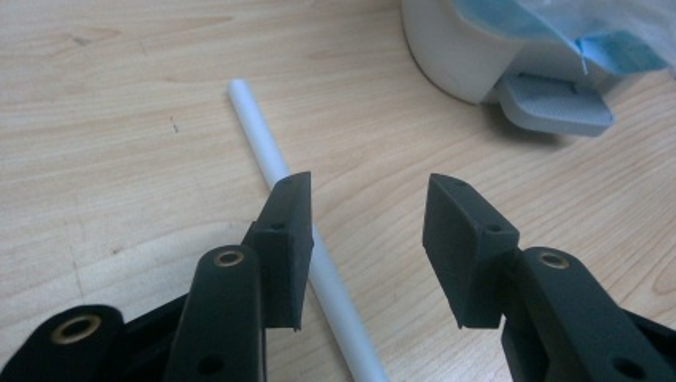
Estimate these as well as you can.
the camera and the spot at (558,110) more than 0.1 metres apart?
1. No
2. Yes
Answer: 2
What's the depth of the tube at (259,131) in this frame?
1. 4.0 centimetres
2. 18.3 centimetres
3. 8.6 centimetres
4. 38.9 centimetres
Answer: 2
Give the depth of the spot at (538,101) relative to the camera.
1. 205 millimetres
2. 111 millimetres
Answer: 1
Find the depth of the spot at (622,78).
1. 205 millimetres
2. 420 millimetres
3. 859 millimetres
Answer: 1
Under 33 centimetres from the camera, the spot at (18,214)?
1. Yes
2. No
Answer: 1
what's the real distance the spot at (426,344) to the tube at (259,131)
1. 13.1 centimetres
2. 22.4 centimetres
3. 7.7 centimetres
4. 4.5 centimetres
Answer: 1
